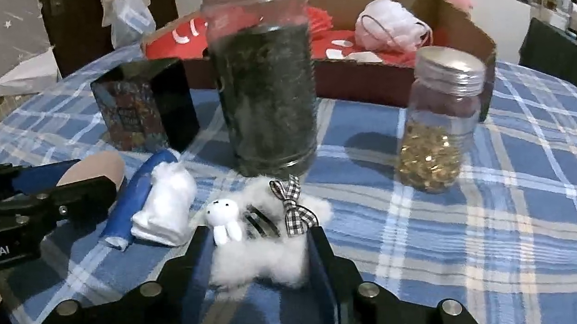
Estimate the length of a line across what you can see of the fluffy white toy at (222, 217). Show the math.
Real size ≈ 2.0 cm
Endpoints: (218, 199), (228, 240)
Apparent size = sqrt((228 - 218)^2 + (240 - 199)^2) = 42 px
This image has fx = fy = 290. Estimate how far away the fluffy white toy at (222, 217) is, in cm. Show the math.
Depth = focal length * real size / apparent size = 290 * 2.0 / 42 = 13.8 cm
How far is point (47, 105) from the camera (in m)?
0.379
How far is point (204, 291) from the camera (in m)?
0.095
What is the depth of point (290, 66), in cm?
13.8
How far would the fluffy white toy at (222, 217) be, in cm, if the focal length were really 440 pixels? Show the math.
Depth = focal length * real size / apparent size = 440 * 2.0 / 42 = 21.0 cm
